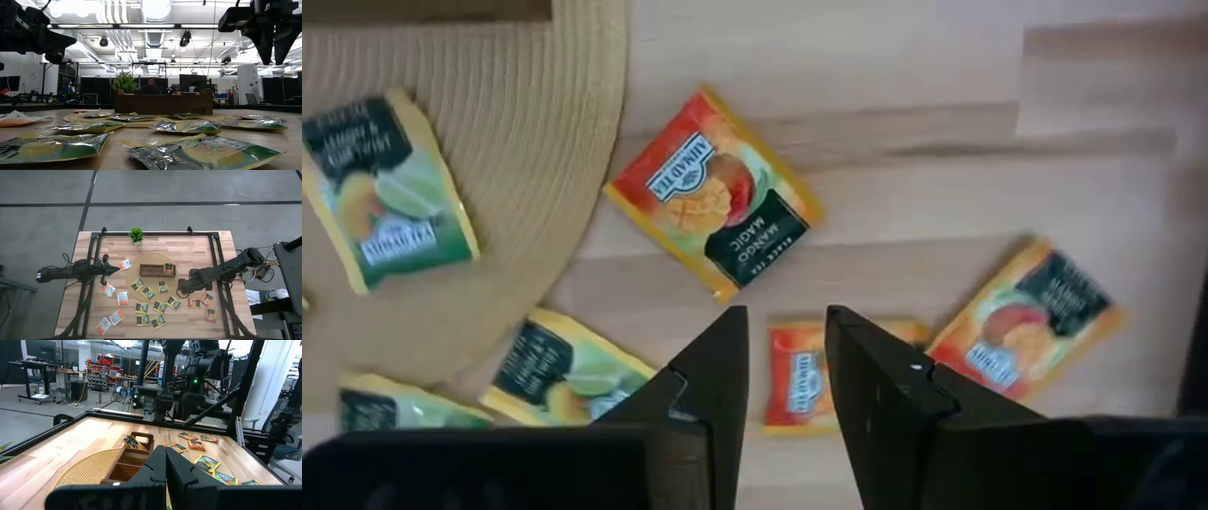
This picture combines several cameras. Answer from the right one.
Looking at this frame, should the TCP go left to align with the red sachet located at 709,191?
yes
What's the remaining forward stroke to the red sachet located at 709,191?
100 millimeters
